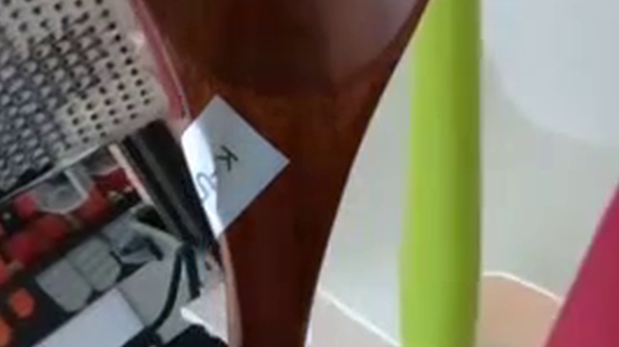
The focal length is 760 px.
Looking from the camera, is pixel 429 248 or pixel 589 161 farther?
pixel 589 161

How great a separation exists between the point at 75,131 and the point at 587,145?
251 millimetres

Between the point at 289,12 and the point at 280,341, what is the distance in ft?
0.133

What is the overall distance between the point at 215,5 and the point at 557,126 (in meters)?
0.165

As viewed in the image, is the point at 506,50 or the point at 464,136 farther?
the point at 506,50

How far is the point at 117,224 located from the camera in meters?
2.716

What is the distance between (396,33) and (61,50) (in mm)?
302

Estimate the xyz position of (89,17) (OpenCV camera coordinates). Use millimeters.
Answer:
(-108, -76, 365)

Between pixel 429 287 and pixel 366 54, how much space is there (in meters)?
0.080

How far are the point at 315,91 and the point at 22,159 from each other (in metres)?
0.313

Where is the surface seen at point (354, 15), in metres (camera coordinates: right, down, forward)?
(0.005, -0.018, 0.094)

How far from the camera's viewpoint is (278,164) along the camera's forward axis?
94 millimetres

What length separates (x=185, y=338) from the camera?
557 mm

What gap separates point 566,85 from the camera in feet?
0.728

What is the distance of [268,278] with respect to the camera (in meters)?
0.095

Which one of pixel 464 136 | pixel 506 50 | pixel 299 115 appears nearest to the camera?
pixel 299 115

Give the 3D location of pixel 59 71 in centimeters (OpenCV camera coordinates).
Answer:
(-12.4, -5.1, 36.6)

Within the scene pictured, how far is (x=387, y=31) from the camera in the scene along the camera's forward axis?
0.310ft

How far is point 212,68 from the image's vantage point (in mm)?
92

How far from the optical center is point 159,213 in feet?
1.895

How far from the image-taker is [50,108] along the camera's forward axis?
1.210 feet

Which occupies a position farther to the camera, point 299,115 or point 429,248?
point 429,248

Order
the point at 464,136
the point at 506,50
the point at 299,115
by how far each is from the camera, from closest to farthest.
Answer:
the point at 299,115
the point at 464,136
the point at 506,50
